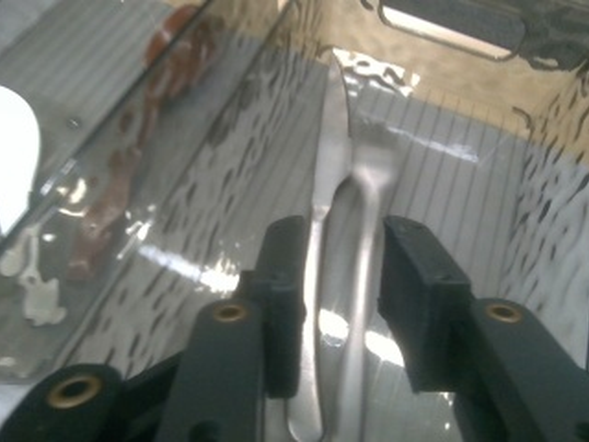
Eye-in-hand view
What's the distance from my viewpoint to point (510, 337)?
A) 6.1 centimeters B) 0.9 centimeters C) 3.2 centimeters D) 1.7 centimeters
A) 6.1 centimeters
Looking at this photo, what's the depth of the metal knife at pixel (330, 139)?
A) 15.1 centimeters B) 24.0 centimeters
B) 24.0 centimeters
Does point (291, 201) appear deeper in the image than point (431, 288)?
A) No B) Yes
B) Yes
how far is it the metal fork at pixel (361, 185) to point (291, 201)
A) 2.8 centimeters B) 4.2 centimeters
B) 4.2 centimeters
